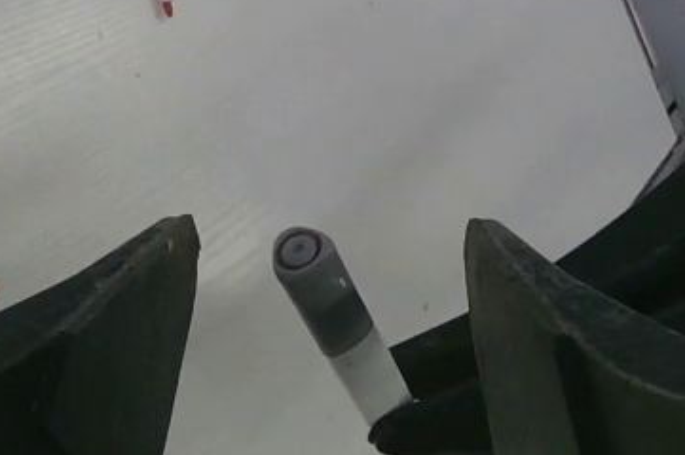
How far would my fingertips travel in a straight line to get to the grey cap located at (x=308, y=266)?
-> 0.8 cm
